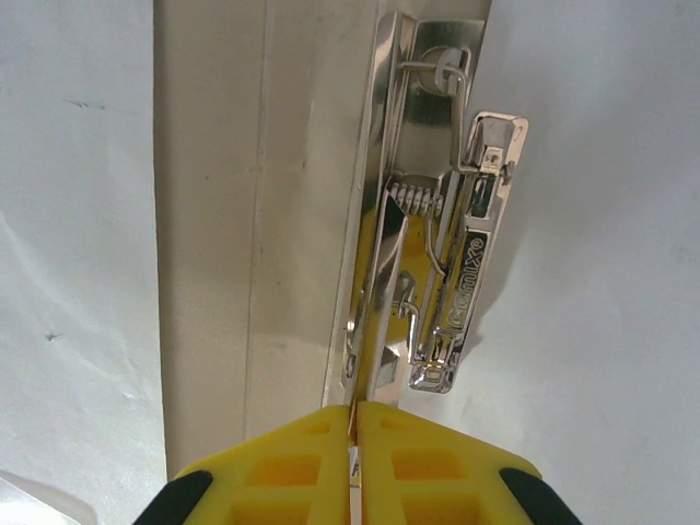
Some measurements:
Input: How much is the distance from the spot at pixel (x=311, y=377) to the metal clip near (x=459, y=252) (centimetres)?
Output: Close to 4.9 cm.
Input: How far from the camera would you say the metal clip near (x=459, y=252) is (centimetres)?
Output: Somewhere near 8.8 cm.
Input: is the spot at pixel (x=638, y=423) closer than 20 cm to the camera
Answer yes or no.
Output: Yes.
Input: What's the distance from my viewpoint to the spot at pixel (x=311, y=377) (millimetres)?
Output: I'd say 108 mm.
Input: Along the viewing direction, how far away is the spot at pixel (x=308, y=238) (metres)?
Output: It's roughly 0.094 m from the lens.
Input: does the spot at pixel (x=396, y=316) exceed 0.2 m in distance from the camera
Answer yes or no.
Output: No.
